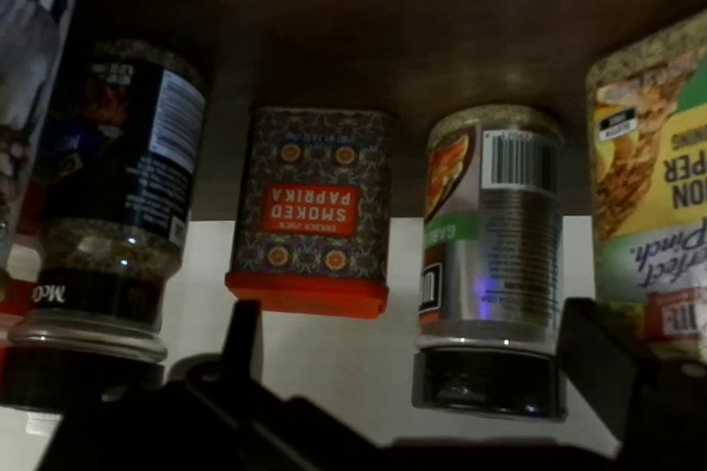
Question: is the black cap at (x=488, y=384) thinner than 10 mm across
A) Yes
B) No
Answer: B

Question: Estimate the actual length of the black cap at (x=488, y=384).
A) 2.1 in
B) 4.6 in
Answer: A

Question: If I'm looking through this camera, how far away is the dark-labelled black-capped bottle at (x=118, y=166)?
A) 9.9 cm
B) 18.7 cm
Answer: B

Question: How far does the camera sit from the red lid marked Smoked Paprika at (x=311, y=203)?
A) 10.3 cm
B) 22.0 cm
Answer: B

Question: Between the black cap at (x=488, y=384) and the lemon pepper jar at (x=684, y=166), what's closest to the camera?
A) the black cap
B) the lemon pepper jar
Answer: B

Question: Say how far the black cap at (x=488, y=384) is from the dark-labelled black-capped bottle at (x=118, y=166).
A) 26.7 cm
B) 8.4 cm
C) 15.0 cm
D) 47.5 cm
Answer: C

